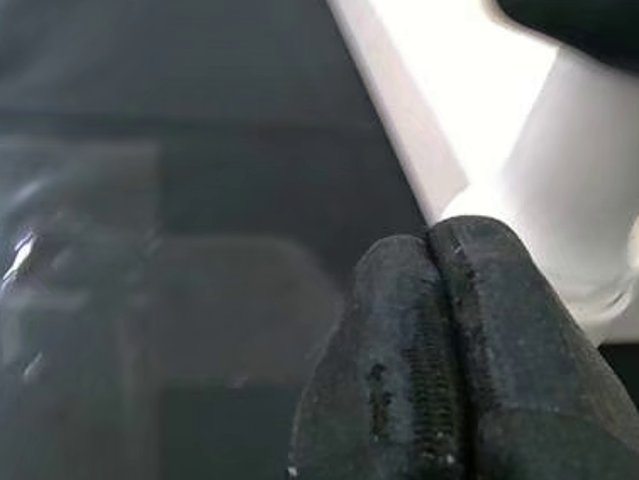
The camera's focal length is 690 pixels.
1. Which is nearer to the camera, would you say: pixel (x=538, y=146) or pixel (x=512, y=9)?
Pixel (x=512, y=9)
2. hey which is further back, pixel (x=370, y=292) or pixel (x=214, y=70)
Pixel (x=214, y=70)
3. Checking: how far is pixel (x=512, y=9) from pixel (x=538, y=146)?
Approx. 2.0 in
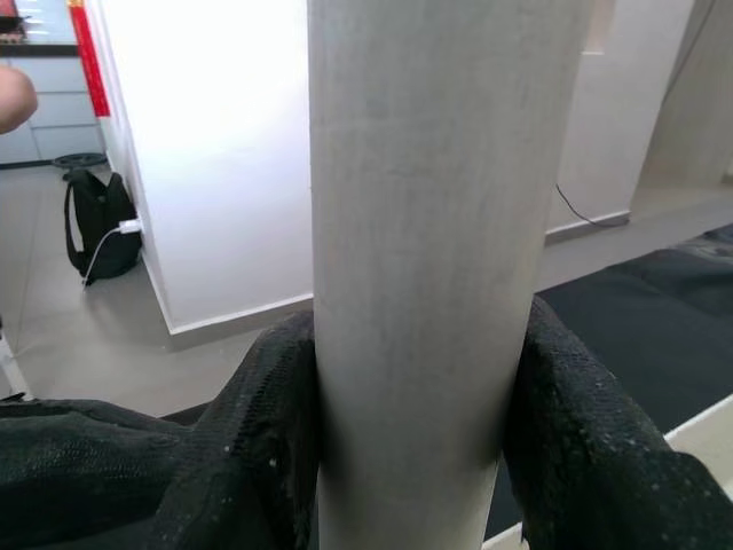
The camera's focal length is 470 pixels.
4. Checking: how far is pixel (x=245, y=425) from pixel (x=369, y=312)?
Approx. 0.9 in
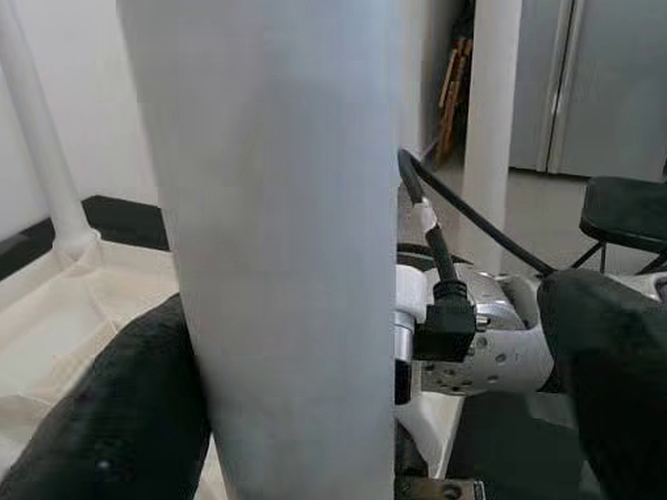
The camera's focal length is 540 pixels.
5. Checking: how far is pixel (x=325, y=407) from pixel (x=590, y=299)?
Approx. 1.7 in
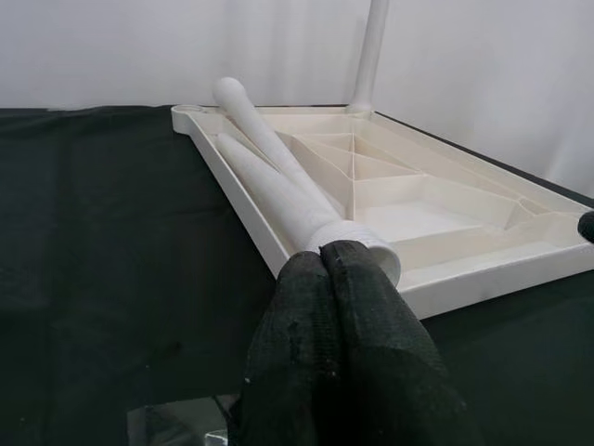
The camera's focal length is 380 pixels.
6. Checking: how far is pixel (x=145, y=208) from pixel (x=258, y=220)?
Approx. 6.0 in
